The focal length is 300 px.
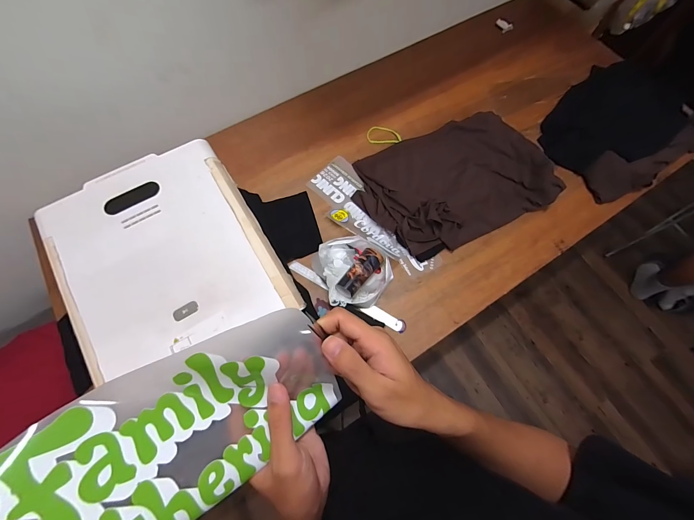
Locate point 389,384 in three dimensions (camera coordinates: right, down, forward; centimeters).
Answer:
(3.4, 10.0, 23.9)

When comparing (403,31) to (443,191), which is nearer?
(443,191)

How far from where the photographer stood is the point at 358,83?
41.77 inches

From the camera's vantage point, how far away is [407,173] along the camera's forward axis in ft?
2.89

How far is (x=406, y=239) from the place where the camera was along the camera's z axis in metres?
0.81

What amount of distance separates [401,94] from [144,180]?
85.2 centimetres

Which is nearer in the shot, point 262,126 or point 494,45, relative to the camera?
point 262,126

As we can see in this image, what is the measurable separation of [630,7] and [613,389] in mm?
1661

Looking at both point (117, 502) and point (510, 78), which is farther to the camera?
point (510, 78)

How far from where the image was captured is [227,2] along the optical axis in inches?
30.06

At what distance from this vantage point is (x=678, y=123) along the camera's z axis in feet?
3.12

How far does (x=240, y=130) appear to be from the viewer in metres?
0.98

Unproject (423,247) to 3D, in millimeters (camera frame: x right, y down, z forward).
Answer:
(211, -34, 821)

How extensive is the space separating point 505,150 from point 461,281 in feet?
1.40

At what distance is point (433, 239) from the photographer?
2.679ft

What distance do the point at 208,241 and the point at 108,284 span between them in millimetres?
212

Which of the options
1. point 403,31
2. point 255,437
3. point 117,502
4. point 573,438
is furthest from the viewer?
point 573,438

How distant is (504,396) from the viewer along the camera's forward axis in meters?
1.46

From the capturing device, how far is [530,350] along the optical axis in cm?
154.2

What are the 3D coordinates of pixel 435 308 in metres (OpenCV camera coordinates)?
(0.233, 0.127, 0.791)

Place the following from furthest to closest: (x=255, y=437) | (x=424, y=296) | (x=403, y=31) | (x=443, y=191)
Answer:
(x=403, y=31) > (x=443, y=191) > (x=424, y=296) > (x=255, y=437)

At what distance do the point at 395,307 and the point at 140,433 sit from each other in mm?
646

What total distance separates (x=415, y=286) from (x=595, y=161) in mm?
687
